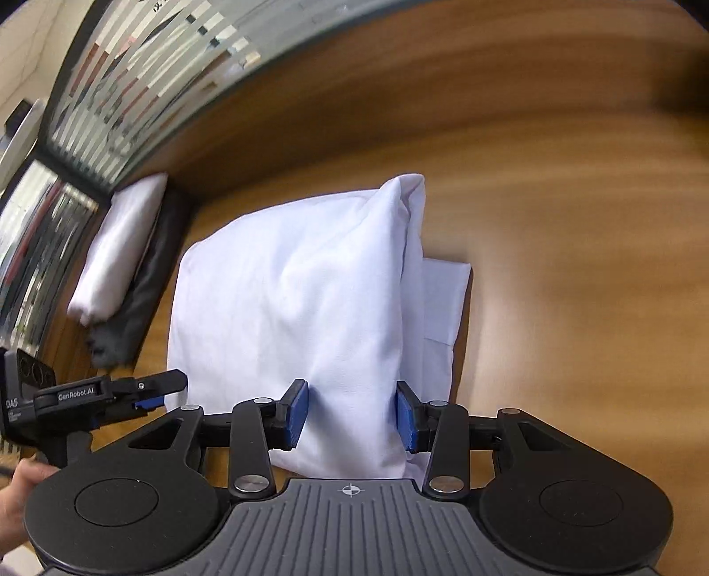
Tell me if the table at (576, 266) is nearer to the camera than 8.2 centimeters.

no

How far does the camera sit from pixel (584, 369)? [cm] Number only.

15.2

Tell me if pixel (191, 173) is farther away than pixel (343, 324).

yes

depth from camera for pixel (245, 55)
[cm] Number only.

23.7

Estimate the distance from the camera to pixel (415, 110). [cm] Number only.

26.3

